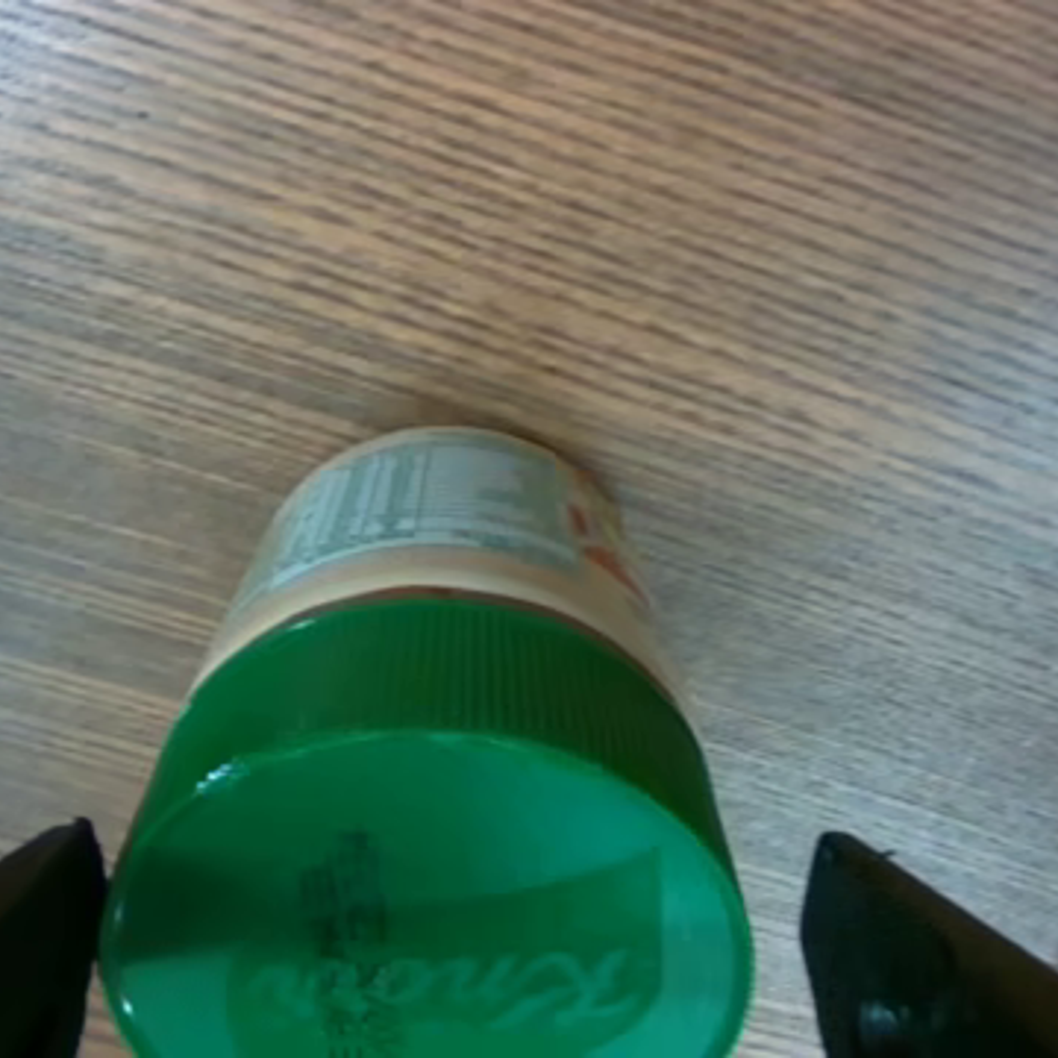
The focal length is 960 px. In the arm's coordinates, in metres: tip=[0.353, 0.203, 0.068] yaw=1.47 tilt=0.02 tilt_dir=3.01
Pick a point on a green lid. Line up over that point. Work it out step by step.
Green lid: at (424, 880)
Where the gripper would land: (450, 876)
Gap right in the picture ≈ -0.003 m
Gap up in the picture ≈ 0.006 m
Picture right, in the arm's axes = (cos(yaw), sin(yaw)) = (cos(1.47), sin(1.47)) = (0.101, 0.995)
Picture up, in the arm's axes = (-sin(yaw), cos(yaw)) = (-0.995, 0.101)
Move = gap right · picture right + gap up · picture up = -0.003 · (0.101, 0.995) + 0.006 · (-0.995, 0.101) = (-0.006, -0.002) m
New position = tip + move = (0.353, 0.203) + (-0.006, -0.002) = (0.347, 0.201) m
Distance to move = √((-0.006)² + (-0.002)²) = 0.006 m
Lined up before the move (within 0.02 m)? 0.006 < 0.02, so yes
